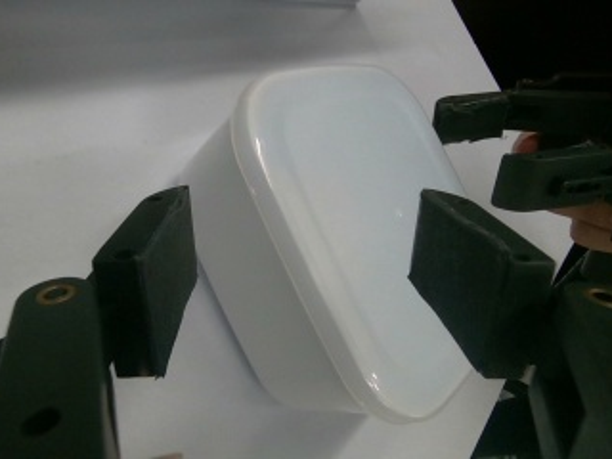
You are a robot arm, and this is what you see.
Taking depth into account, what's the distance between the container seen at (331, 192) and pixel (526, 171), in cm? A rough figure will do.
They're about 8 cm apart.
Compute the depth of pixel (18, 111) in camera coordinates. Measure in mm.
Approximately 140 mm.
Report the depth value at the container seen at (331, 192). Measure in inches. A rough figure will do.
Approximately 5 in.
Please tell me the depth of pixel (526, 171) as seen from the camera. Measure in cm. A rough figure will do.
Depth: 16 cm.
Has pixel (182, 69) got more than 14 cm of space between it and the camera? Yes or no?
Yes.
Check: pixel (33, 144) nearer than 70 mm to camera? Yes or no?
No.
